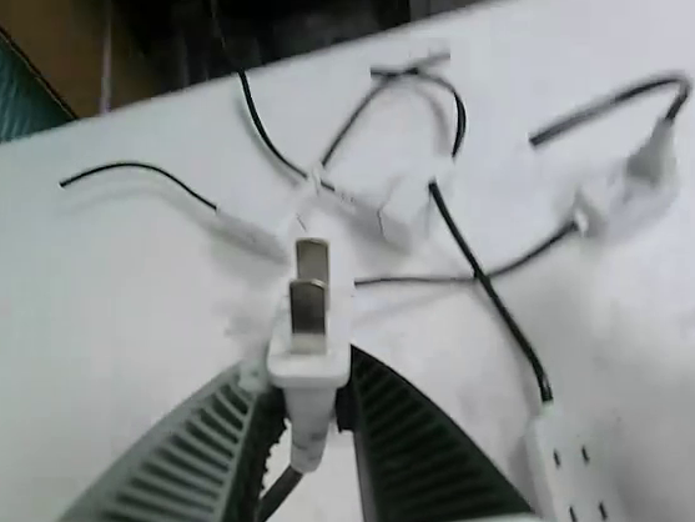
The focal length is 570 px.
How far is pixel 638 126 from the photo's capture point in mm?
315

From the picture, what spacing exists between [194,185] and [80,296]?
0.090 metres

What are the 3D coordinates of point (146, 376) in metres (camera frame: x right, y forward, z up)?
(-0.102, 0.286, -0.059)

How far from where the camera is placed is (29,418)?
0.928 feet

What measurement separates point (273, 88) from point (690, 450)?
29.3 cm

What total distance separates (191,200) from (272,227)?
74 mm

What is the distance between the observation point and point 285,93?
358 mm

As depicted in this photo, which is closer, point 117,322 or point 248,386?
point 248,386

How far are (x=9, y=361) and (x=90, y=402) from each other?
57mm

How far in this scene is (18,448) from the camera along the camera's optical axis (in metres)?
0.277

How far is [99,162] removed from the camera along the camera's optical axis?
0.350 m

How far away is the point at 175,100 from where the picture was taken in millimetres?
366

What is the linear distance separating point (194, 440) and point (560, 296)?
226 millimetres

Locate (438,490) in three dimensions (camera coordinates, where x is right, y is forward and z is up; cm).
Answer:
(1.4, 8.8, -3.5)

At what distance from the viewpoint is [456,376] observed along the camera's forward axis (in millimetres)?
270

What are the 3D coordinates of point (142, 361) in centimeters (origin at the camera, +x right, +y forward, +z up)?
(-10.6, 28.9, -5.2)

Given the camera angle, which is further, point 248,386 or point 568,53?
point 568,53

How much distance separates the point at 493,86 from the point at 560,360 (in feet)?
0.541

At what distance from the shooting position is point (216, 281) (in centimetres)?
30.5

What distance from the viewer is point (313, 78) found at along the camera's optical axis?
0.360m

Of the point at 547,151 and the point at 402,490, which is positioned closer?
the point at 402,490
